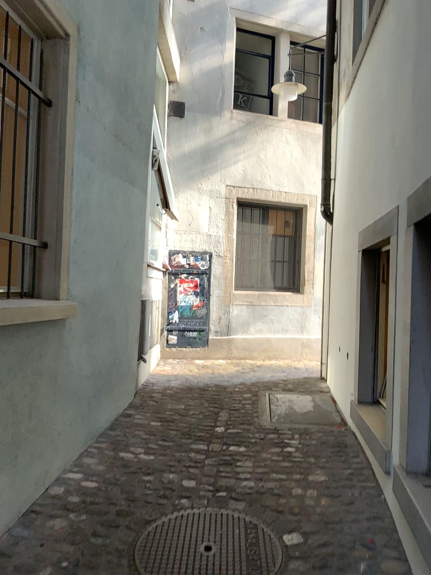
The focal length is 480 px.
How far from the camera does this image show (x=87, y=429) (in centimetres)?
331

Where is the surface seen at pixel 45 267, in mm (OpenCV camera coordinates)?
(-961, -104, 2688)

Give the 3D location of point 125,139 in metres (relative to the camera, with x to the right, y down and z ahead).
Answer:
(-0.73, -1.18, 3.85)

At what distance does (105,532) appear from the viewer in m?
2.32

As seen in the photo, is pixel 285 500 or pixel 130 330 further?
pixel 130 330

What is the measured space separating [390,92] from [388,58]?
0.96 feet

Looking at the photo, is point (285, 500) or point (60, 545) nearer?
point (60, 545)

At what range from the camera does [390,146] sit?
272cm

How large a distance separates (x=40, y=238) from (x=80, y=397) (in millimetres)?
1113

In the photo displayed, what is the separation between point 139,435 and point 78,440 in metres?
0.54

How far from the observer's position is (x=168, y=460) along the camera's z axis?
3.17 metres

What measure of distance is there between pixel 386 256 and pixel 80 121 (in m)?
2.15

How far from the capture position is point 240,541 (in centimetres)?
231

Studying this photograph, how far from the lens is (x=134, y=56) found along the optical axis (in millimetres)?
4234

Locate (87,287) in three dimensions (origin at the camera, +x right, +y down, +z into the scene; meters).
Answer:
(-0.85, 0.01, 3.17)

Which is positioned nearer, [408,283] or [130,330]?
[408,283]

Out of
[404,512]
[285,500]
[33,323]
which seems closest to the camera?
[404,512]

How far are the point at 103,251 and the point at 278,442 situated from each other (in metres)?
1.89

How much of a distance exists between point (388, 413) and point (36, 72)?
2651mm

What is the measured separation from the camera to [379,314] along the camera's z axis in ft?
10.9

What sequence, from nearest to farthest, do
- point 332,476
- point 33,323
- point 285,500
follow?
point 33,323
point 285,500
point 332,476

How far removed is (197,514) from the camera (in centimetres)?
252

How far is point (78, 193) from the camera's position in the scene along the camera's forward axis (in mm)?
2943
